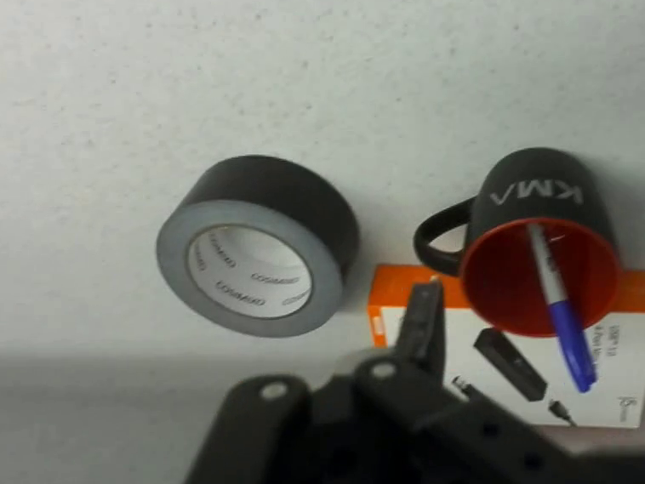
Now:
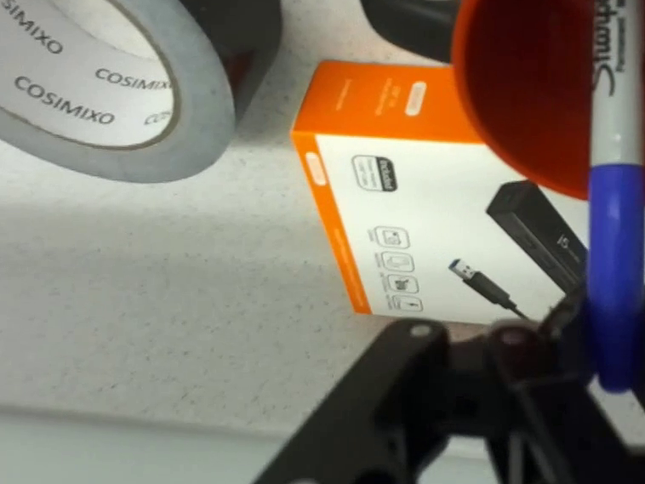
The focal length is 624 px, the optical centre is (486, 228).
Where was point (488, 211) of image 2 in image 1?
[475, 345]
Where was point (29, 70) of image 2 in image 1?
[222, 277]
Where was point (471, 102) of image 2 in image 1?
[468, 295]
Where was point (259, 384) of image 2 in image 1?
hidden
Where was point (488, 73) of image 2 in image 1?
[474, 280]
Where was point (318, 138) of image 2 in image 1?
[382, 308]
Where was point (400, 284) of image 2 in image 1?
hidden
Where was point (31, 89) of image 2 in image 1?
[223, 288]
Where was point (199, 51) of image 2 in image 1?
[330, 269]
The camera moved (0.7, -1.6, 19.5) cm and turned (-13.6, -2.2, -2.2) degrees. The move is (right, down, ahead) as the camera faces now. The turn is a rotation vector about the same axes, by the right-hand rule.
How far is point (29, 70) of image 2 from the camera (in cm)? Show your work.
Match in image 1: (222, 277)
Lens distortion: small
Corrected for the turn = (222, 277) rotated by (13.6, 2.2, 2.2) degrees = (248, 119)
Parallax in x = 248 − 29 = 219 px
Pixels from centre = 248 − 486 = -238 px
Depth = (focal length × move right − pixels from centre × move ahead) / parallax = (624 × 0.7 − (-238) × 19.5) / 219 = (436.8 − (-4641)) / 219 = 5077.8 / 219 = 23.2 cm
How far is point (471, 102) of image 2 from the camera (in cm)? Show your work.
Match in image 1: (468, 295)
Lens distortion: small
Corrected for the turn = (468, 295) rotated by (13.6, 2.2, 2.2) degrees = (492, 146)
Parallax in y = 146 − 102 = 44 px
Pixels from centre = 146 − 228 = -82 px
Depth = (focal length × move down − pixels from centre × move ahead) / parallax = (624 × (-1.6) − (-82) × 19.5) / 44 = (-998.4 − (-1599)) / 44 = 600.6 / 44 = 13.7 cm
